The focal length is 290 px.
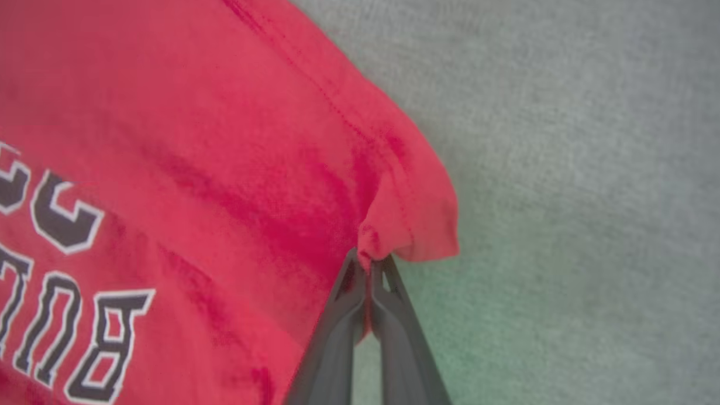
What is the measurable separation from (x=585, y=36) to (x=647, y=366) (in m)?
0.150

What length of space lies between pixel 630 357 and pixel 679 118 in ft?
0.358

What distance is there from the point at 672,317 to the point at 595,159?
0.078 m

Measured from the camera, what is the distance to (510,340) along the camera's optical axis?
12.5 cm

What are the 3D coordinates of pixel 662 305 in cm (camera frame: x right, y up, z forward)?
(13.3, -4.5, 12.1)

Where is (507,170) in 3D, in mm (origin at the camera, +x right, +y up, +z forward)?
(65, 14, 127)

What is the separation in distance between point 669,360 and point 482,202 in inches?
4.30

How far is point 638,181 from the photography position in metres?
0.124

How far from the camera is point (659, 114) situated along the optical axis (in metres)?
0.124

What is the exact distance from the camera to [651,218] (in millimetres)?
123

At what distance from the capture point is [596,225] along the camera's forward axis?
0.407 ft

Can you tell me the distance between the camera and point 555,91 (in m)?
0.127

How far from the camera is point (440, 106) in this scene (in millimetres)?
130

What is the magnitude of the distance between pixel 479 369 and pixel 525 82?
12.9 cm

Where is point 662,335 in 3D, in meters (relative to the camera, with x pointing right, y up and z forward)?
(0.133, -0.059, 0.121)

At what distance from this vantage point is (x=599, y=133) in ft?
0.411

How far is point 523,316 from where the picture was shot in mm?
125

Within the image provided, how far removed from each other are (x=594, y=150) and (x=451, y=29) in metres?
0.083
